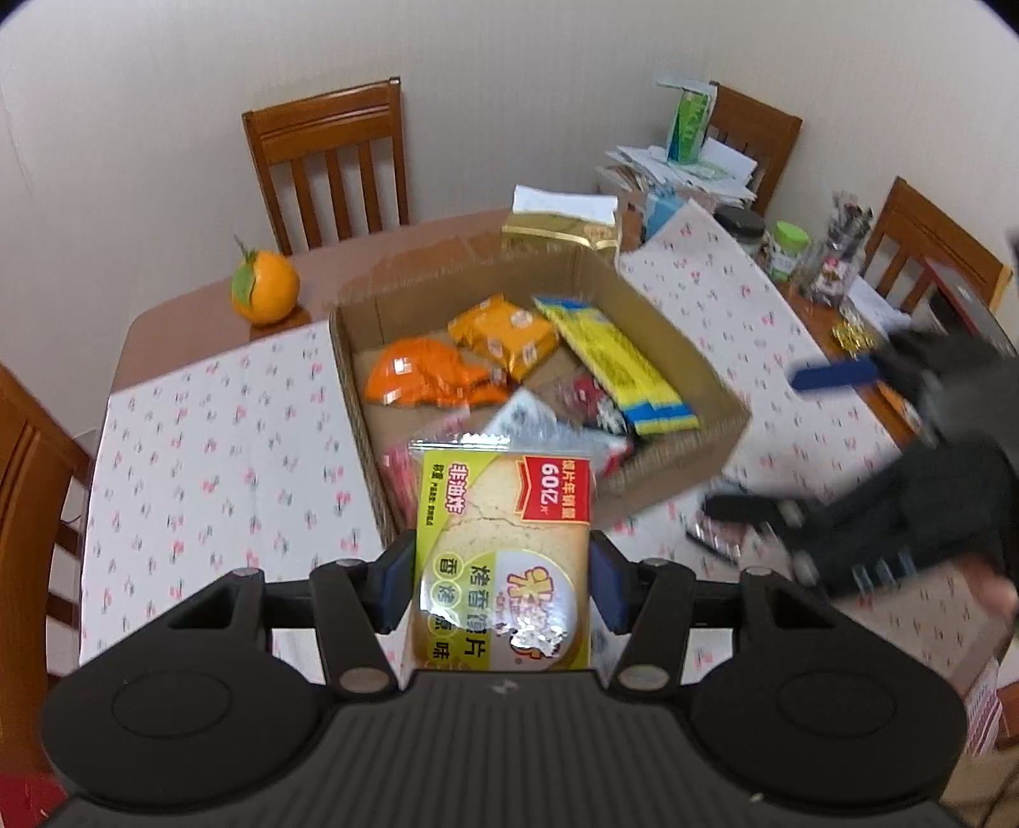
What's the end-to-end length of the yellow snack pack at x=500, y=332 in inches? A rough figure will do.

Maybe 3 inches.

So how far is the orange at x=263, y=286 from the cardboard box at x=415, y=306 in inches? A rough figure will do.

Roughly 7 inches in a straight line.

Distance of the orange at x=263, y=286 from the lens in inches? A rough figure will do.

The camera is 17 inches from the orange at x=263, y=286.

